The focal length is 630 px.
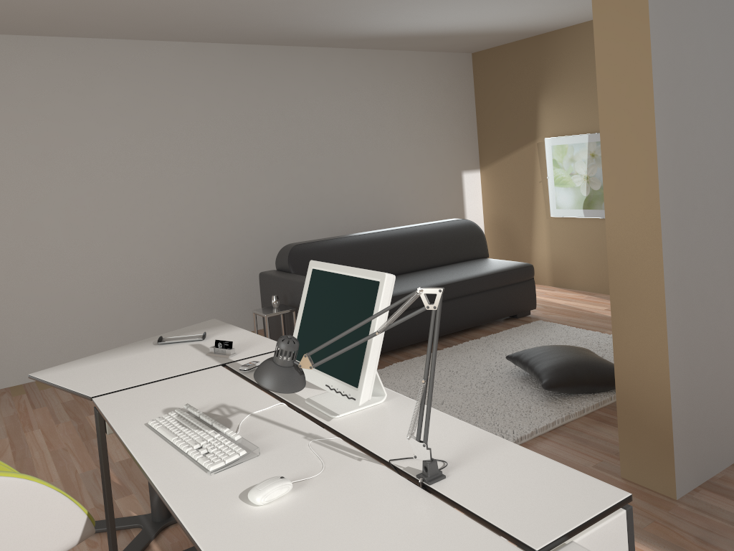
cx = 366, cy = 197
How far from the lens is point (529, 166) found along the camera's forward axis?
676 centimetres

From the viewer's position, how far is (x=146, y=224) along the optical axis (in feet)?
17.3

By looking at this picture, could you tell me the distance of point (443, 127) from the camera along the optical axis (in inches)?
279

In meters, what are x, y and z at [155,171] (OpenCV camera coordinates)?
(-1.78, -0.22, 5.33)

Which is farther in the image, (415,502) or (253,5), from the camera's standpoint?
(253,5)

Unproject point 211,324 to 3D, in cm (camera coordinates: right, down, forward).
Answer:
(-80, 65, 322)

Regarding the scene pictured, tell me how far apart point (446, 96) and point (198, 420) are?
18.6 feet

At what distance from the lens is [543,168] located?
6.61 m

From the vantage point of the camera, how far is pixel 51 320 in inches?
192

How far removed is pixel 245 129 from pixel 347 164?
1.13m

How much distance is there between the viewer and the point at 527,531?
4.10ft

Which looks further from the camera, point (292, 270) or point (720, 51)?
point (292, 270)

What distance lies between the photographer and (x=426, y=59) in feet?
22.8

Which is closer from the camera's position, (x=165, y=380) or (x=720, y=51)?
(x=165, y=380)

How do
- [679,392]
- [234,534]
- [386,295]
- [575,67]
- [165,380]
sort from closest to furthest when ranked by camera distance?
[234,534] → [386,295] → [165,380] → [679,392] → [575,67]

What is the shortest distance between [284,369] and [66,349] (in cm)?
403

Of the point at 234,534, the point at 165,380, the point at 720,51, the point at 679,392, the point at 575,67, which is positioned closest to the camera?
the point at 234,534

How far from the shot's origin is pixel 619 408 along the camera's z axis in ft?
8.92

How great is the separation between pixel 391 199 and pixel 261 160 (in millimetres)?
1522

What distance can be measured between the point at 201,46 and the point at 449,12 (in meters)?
2.17

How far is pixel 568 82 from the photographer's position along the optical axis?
20.5 ft

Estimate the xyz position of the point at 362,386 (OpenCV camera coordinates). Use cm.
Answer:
(-1, 53, 178)

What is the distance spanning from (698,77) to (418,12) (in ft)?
9.24
